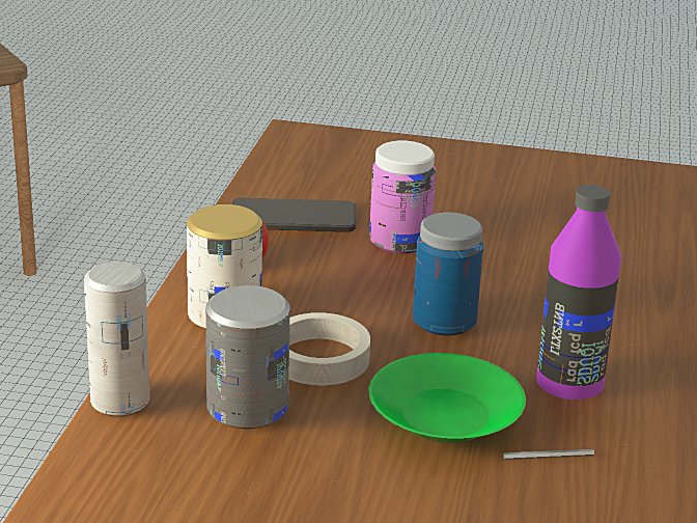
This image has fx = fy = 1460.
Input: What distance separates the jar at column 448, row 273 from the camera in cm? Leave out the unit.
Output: 143
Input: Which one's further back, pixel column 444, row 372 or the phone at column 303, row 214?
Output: phone at column 303, row 214
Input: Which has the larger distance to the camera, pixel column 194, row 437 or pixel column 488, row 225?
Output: pixel column 488, row 225
